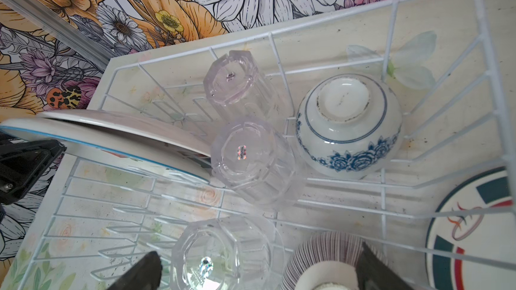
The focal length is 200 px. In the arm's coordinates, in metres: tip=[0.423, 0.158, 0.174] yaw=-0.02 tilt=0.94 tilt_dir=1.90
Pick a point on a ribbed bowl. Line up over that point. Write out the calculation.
Ribbed bowl: pixel (326, 274)
Going straight down, the gripper lands at: (315, 247)
Error right in the image ≈ 0.020 m
Error up in the image ≈ -0.015 m
Image right, in the arm's axes = (cos(yaw), sin(yaw)) = (cos(-0.02), sin(-0.02)) = (1.000, -0.020)
Image up, in the arm's axes = (-sin(yaw), cos(yaw)) = (0.020, 1.000)
Move = error right · image right + error up · image up = 0.020 · (1.000, -0.020) + (-0.015) · (0.020, 1.000) = (0.020, -0.015) m
Target = tip + move = (0.423, 0.158) + (0.020, -0.015) = (0.443, 0.143) m
Length of the move = √(0.020² + (-0.015)²) = 0.025 m
Lined up before the move (within 0.02 m)? 0.025 ≥ 0.02, so no
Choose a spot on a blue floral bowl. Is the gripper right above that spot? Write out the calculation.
Blue floral bowl: pixel (348, 126)
Going straight down, the gripper lands at: (315, 247)
Error right in the image ≈ 0.054 m
Error up in the image ≈ 0.097 m
Image right, in the arm's axes = (cos(yaw), sin(yaw)) = (cos(-0.02), sin(-0.02)) = (1.000, -0.020)
Image up, in the arm's axes = (-sin(yaw), cos(yaw)) = (0.020, 1.000)
Move = error right · image right + error up · image up = 0.054 · (1.000, -0.020) + 0.097 · (0.020, 1.000) = (0.056, 0.096) m
Target = tip + move = (0.423, 0.158) + (0.056, 0.096) = (0.479, 0.254) m
Length of the move = √(0.056² + 0.096²) = 0.111 m
Lined up (within 0.02 m)? 0.111 ≥ 0.02, so no
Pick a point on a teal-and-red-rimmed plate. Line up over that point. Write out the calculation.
Teal-and-red-rimmed plate: pixel (486, 237)
Going straight down, the gripper lands at: (315, 247)
Error right in the image ≈ 0.149 m
Error up in the image ≈ 0.010 m
Image right, in the arm's axes = (cos(yaw), sin(yaw)) = (cos(-0.02), sin(-0.02)) = (1.000, -0.020)
Image up, in the arm's axes = (-sin(yaw), cos(yaw)) = (0.020, 1.000)
Move = error right · image right + error up · image up = 0.149 · (1.000, -0.020) + 0.010 · (0.020, 1.000) = (0.149, 0.007) m
Target = tip + move = (0.423, 0.158) + (0.149, 0.007) = (0.572, 0.165) m
Length of the move = √(0.149² + 0.007²) = 0.149 m
Lined up before the move (within 0.02 m)? 0.149 ≥ 0.02, so no
